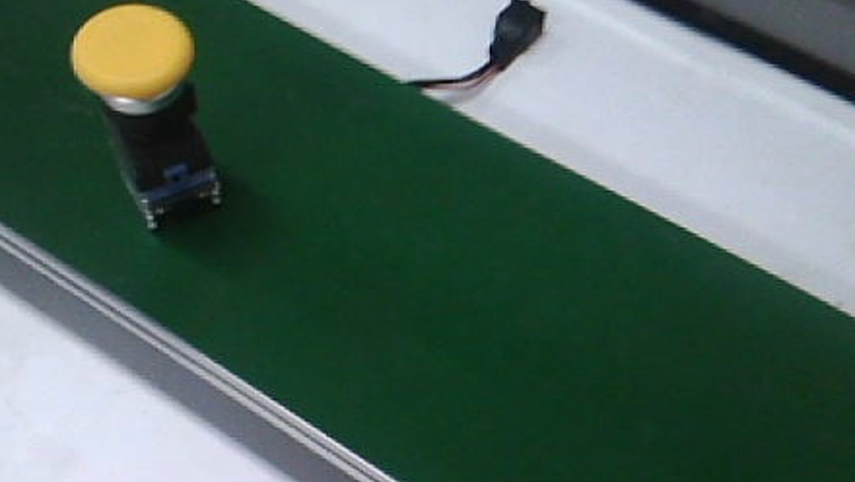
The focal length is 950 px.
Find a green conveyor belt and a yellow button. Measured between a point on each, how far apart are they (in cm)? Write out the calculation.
Green conveyor belt: at (747, 475), depth ~ 31.6 cm
Yellow button: at (133, 51), depth ~ 27.8 cm
Difference in the image plane ~ 23.1 cm
Depth difference = 31.6 - 27.8 = 3.8 cm
Total distance = sqrt(difference in the image plane**2 + depth difference**2) = sqrt(23.1**2 + 3.8**2) = 23.4 cm
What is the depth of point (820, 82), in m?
0.489
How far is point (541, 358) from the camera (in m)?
0.334
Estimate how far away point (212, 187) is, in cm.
34.3
